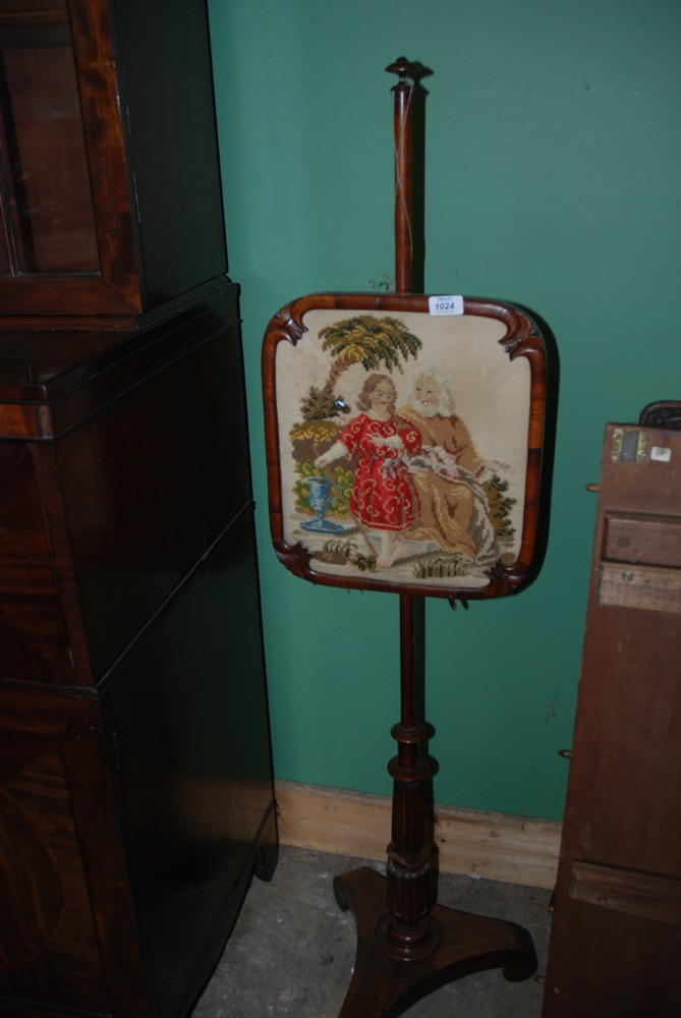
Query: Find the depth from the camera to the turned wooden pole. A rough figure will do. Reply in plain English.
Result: 2.1 meters.
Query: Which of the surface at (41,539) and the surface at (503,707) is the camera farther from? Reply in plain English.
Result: The surface at (503,707) sits farther back.
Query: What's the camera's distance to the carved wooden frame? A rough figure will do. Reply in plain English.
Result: Around 1.8 meters.
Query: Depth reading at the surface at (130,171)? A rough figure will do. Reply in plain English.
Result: The depth is 1.7 meters.
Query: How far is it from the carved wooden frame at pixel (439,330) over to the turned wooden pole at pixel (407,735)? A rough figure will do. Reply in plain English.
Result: The distance is about 0.7 meters.
